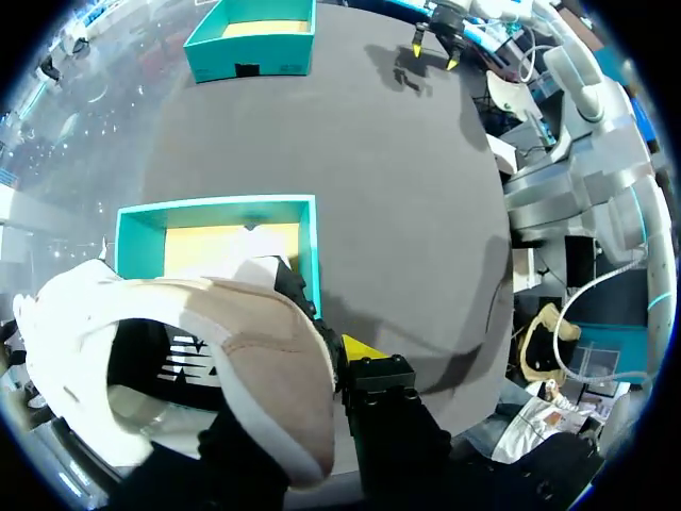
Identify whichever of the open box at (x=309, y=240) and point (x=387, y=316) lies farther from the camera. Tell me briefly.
Point (x=387, y=316) is deeper.
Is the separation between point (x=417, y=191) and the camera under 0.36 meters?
No
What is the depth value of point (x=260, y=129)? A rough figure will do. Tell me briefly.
Close to 0.41 meters.
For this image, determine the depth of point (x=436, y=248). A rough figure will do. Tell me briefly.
Its depth is about 0.47 meters.
